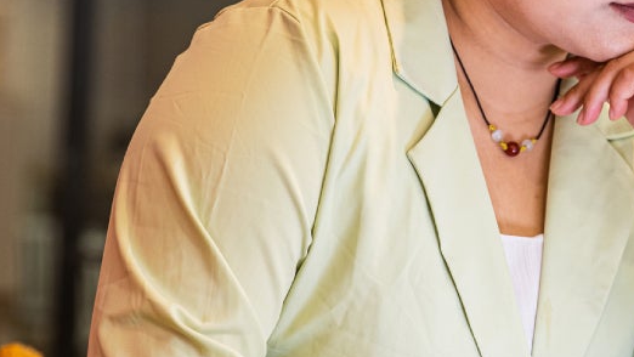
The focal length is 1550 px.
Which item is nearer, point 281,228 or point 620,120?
point 281,228

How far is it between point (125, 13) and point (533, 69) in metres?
3.96

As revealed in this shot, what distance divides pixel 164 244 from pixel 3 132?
4.16m

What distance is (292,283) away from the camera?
1307mm

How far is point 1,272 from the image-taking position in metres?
5.29

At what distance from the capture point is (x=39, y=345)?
207 inches

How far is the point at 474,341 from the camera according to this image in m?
1.33

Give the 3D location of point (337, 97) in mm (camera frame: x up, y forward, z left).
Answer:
(67, 1293, -17)

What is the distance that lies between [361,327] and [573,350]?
0.67 ft

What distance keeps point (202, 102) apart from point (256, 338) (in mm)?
188

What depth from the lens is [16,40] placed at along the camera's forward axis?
205 inches

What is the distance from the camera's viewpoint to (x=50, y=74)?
5.26 meters

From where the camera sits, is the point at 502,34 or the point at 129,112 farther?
the point at 129,112

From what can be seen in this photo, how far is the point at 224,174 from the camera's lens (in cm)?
121

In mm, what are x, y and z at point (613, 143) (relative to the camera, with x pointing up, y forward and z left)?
(33, 1484, -286)

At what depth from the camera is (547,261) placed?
139cm

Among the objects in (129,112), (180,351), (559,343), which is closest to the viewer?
(180,351)

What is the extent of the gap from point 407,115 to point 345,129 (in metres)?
0.08

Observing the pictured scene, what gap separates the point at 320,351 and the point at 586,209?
0.29 metres

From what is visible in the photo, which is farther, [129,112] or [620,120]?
[129,112]

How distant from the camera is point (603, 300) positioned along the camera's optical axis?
4.58ft

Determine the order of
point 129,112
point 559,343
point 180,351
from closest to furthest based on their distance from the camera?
point 180,351, point 559,343, point 129,112

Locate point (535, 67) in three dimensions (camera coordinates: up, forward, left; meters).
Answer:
(0.11, 1.48, -0.21)
